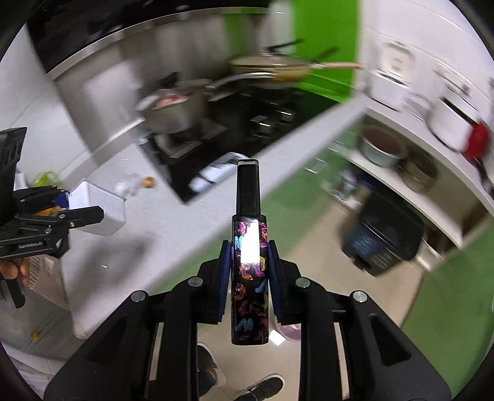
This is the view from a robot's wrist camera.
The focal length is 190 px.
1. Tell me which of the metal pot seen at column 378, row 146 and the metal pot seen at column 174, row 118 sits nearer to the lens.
the metal pot seen at column 174, row 118
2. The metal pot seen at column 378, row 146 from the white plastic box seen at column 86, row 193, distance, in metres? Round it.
1.18 meters
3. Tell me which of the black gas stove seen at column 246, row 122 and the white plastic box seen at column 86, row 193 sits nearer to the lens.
the white plastic box
